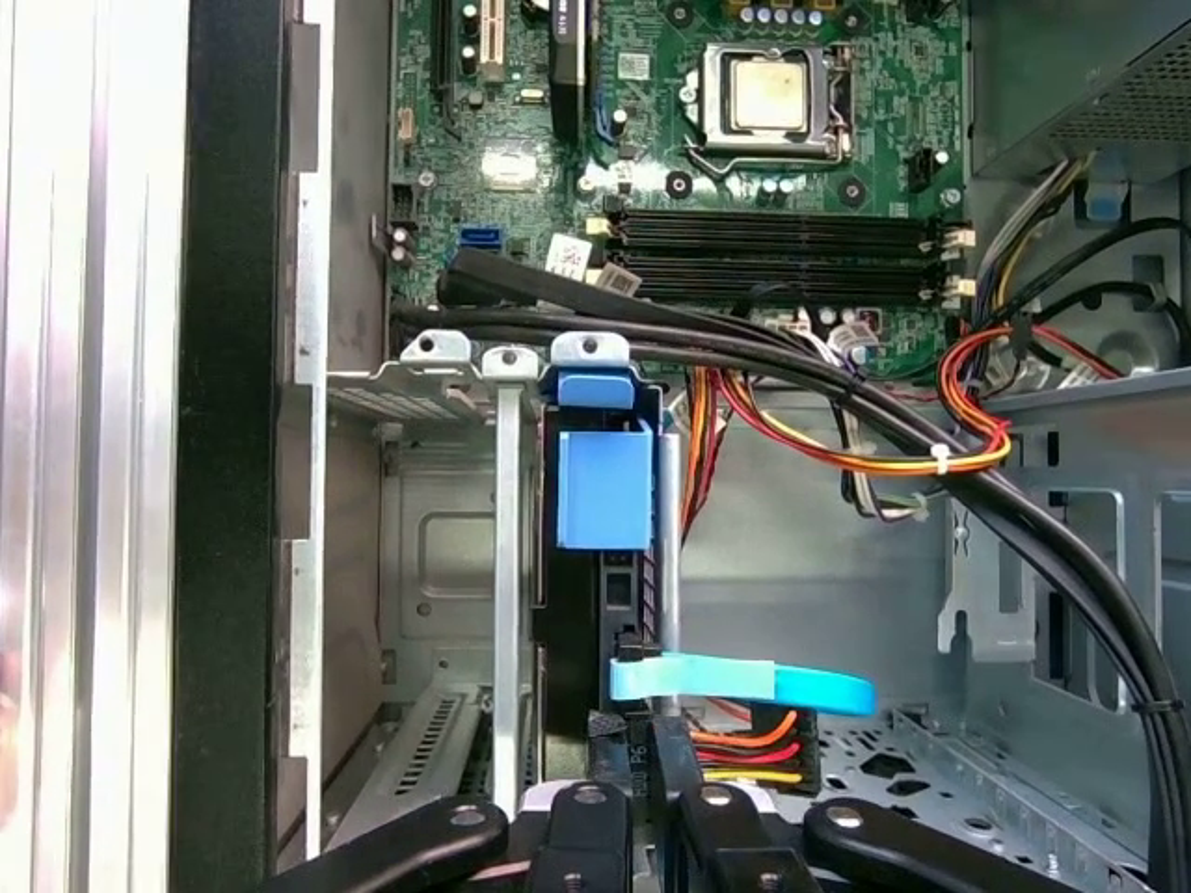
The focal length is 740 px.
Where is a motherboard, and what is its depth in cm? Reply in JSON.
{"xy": [717, 153], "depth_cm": 30.7}
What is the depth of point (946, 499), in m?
0.27
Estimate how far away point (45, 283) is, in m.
0.31
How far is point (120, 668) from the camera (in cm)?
30.9
